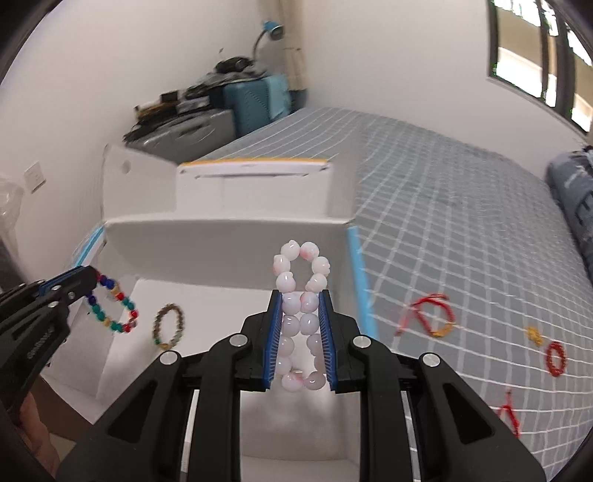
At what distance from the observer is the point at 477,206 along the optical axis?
0.53 m

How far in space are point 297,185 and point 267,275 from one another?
22.8 centimetres

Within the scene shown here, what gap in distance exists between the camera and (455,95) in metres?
0.73

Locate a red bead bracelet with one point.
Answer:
(556,357)

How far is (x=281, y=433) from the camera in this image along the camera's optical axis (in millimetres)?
174

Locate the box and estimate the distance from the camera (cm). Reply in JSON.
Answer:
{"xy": [230, 233], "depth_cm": 24.5}

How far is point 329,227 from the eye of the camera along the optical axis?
236 millimetres

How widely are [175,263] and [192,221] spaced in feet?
0.29

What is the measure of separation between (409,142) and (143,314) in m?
1.03

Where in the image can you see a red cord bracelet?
(431, 315)

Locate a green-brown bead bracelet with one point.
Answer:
[169,326]

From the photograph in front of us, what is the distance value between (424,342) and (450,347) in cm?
4.2

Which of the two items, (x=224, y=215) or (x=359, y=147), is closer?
(x=224, y=215)

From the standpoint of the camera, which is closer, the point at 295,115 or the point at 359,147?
the point at 359,147

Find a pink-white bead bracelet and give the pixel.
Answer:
[300, 292]

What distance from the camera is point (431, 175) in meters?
0.66

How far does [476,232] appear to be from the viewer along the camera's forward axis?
1.441 feet

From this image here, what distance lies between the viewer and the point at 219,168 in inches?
17.54

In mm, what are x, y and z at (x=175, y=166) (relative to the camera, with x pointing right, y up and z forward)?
(-286, 170, 436)

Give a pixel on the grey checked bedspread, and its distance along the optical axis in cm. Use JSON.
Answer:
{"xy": [463, 230], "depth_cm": 44.3}

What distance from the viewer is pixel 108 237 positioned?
24.1 cm

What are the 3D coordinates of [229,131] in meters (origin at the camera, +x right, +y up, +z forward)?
(-0.317, 0.479, 0.877)

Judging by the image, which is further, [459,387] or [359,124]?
[359,124]
